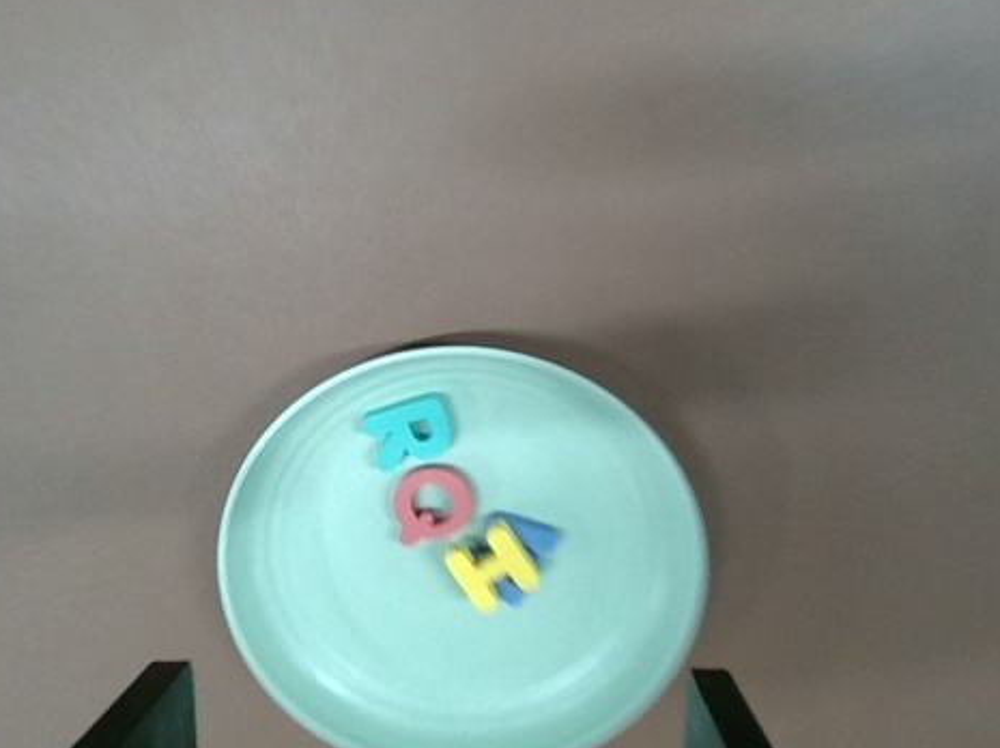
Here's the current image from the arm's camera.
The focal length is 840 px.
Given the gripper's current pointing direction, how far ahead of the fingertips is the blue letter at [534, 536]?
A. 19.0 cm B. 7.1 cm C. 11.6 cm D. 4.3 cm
A
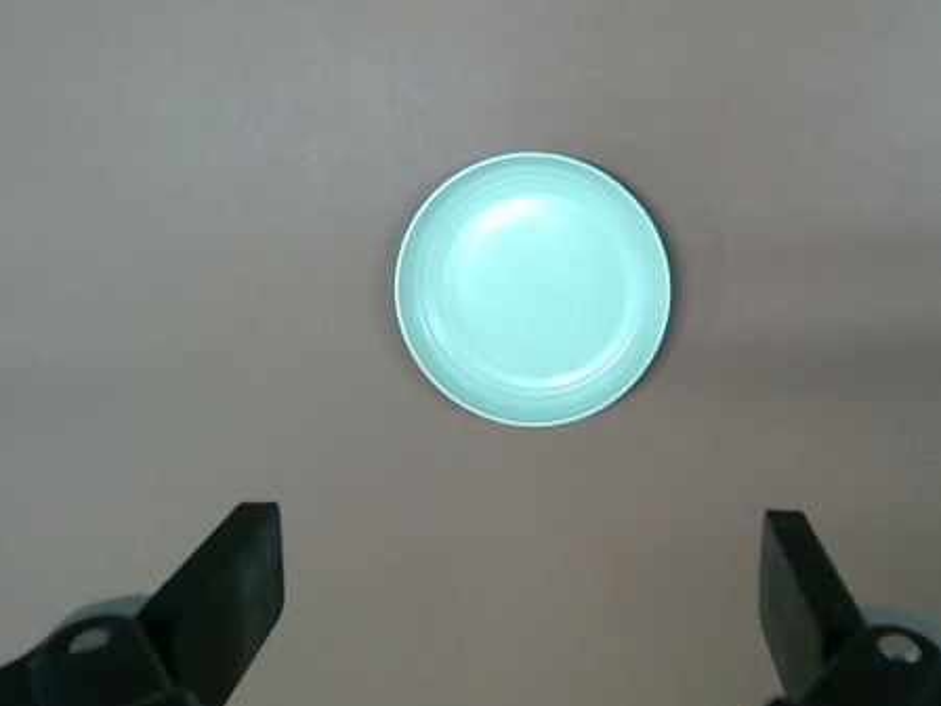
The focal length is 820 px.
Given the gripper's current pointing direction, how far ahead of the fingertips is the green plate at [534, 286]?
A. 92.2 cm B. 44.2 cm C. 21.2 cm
B
